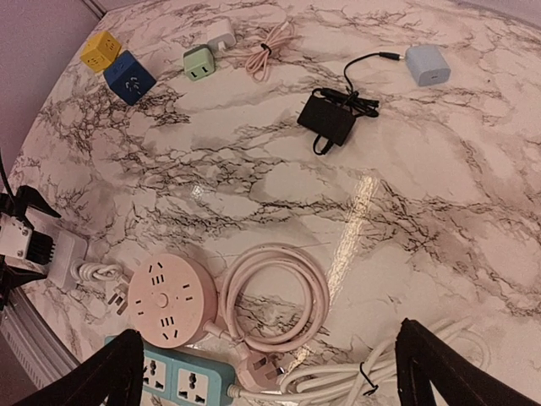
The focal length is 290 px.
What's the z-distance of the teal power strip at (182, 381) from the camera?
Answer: approximately 242 mm
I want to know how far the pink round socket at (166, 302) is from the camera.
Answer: approximately 274 mm
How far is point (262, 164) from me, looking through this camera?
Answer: approximately 321 mm
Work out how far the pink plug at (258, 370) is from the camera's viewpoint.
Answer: approximately 229 mm
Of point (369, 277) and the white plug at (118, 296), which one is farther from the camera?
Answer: the white plug at (118, 296)
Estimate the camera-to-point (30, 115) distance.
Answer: approximately 617 mm
